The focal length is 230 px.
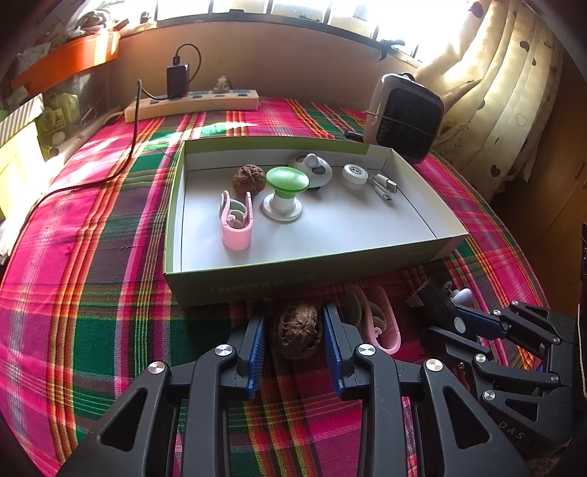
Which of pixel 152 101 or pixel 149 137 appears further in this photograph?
pixel 152 101

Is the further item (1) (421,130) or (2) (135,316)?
(1) (421,130)

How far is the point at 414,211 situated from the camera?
0.738 ft

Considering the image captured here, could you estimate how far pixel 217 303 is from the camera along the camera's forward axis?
12.7 centimetres

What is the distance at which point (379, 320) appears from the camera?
0.404ft

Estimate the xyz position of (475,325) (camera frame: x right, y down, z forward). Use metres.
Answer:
(0.133, 0.056, 0.120)

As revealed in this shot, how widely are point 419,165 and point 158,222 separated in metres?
0.394

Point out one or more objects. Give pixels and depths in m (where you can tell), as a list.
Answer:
- shallow green-and-white cardboard box [294,273]: 0.119 m
- plaid tablecloth [91,294]
- wrinkled brown walnut [297,329]: 0.100 m
- pink clip-shaped case [237,220]: 0.151 m

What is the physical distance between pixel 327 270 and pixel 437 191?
0.274m

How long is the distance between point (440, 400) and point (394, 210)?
20.3 cm

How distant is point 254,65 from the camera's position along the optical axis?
398 millimetres

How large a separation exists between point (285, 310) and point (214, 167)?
0.532 ft

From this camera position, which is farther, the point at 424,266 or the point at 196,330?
the point at 424,266

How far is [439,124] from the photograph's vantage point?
254 mm

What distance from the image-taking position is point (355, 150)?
23.6 centimetres

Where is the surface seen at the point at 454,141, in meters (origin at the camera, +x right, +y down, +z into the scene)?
(0.554, -0.372, 0.570)

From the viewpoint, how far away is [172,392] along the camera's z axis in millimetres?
61

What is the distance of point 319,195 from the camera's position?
207mm
